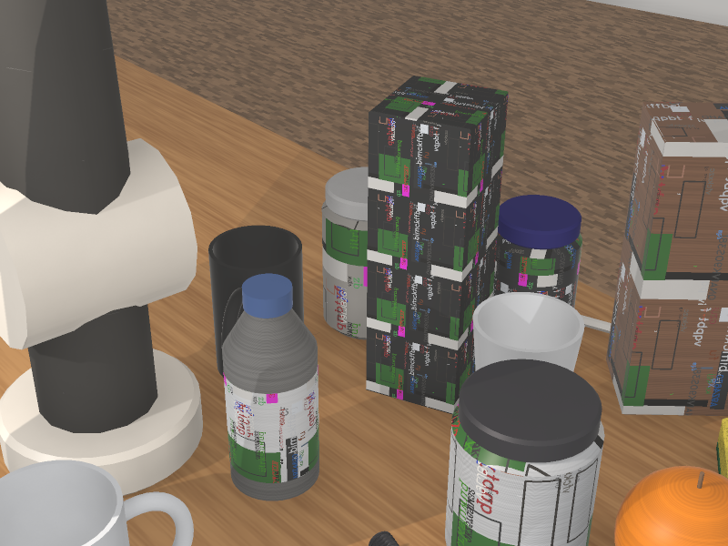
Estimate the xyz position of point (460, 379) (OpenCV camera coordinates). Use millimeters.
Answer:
(68, 75, 775)

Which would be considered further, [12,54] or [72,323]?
[72,323]

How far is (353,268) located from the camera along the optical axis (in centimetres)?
82.2

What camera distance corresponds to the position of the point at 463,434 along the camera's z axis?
610mm

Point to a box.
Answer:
(430,235)

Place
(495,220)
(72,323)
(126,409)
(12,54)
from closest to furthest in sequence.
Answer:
(12,54)
(72,323)
(126,409)
(495,220)

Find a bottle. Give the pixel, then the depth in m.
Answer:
(271, 394), 0.658 m

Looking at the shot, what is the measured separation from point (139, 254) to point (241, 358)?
8.6 centimetres

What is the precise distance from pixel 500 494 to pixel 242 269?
254mm

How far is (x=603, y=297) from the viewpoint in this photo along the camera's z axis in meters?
0.917

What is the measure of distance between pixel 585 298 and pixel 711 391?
17.0 cm

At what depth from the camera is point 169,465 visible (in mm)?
713

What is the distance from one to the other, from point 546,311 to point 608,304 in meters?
0.203

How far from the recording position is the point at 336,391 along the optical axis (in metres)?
0.802

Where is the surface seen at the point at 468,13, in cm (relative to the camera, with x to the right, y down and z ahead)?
(37.8, -94.2, 398.6)

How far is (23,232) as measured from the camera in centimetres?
61.1

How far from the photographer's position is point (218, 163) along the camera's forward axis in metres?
1.139

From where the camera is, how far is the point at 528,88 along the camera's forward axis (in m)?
3.341

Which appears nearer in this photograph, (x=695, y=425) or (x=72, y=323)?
(x=72, y=323)
